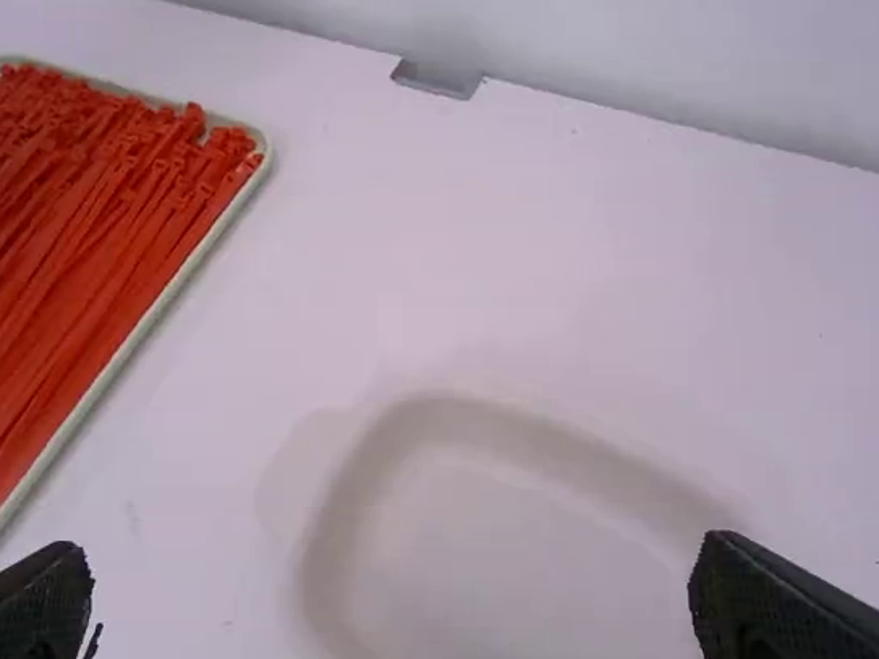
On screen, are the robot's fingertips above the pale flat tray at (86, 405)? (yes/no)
No.
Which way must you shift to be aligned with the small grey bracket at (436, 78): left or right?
I'd say right.
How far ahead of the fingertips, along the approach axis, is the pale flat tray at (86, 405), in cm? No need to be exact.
I'd say 21cm.
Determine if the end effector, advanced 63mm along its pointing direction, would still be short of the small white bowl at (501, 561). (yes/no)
yes
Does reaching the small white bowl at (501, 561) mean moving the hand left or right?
Right, no doubt.
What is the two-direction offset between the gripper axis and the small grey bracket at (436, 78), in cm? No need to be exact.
Go 3cm right and 4cm up.
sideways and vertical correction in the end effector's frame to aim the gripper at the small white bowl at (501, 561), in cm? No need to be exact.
Move 5cm right and 14cm down.
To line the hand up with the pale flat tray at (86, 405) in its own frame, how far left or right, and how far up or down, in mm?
Go 161mm left and 103mm down.
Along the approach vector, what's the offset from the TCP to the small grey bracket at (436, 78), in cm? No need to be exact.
45cm more.
